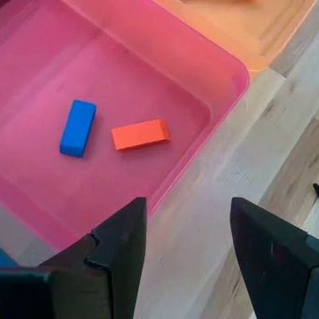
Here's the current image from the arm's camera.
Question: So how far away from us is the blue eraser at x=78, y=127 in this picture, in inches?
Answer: Depth: 10.0 in.

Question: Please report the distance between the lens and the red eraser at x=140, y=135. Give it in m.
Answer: It's about 0.256 m away.

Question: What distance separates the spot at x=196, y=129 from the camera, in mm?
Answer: The camera is 273 mm from the spot at x=196, y=129.

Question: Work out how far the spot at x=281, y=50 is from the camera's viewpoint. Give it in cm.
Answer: Maybe 30.8 cm.

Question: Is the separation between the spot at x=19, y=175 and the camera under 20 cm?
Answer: no

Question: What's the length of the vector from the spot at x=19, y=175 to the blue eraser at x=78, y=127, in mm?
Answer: Estimated: 65 mm.

